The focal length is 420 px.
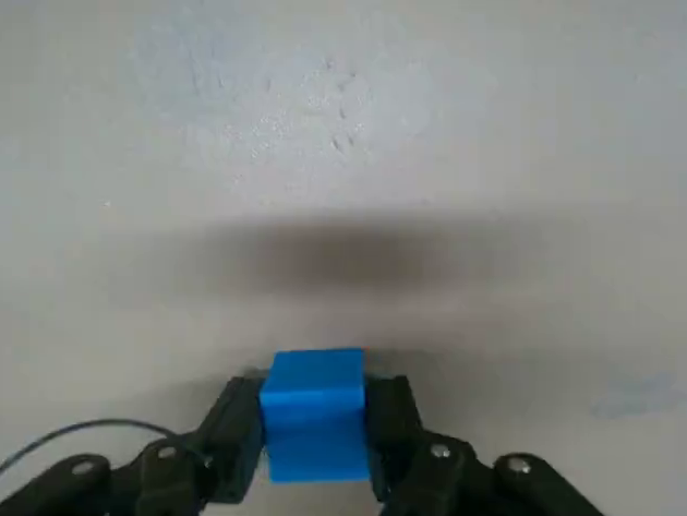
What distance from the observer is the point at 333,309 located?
0.555 feet

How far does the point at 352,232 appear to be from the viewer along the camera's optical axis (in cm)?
16.4

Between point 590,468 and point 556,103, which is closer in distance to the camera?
point 556,103

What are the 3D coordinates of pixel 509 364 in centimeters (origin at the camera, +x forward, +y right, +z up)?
(17.3, 6.9, -4.4)

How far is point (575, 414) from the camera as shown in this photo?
0.578 ft

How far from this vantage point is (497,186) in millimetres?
161

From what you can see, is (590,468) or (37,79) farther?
(590,468)

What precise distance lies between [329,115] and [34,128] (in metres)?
0.111

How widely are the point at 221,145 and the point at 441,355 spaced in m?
0.119

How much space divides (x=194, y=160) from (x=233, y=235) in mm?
31

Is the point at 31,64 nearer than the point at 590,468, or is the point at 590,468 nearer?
the point at 31,64

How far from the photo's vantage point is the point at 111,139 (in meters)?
0.159

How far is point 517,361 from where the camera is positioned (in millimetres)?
172

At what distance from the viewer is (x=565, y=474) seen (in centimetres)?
18.1

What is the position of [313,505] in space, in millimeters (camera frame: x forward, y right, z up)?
(184, -13, -109)

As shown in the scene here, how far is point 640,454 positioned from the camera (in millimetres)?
179

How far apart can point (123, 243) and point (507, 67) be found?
0.527 ft

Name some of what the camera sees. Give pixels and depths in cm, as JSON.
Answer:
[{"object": "blue magnetic block", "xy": [313, 414], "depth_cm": 13.2}]
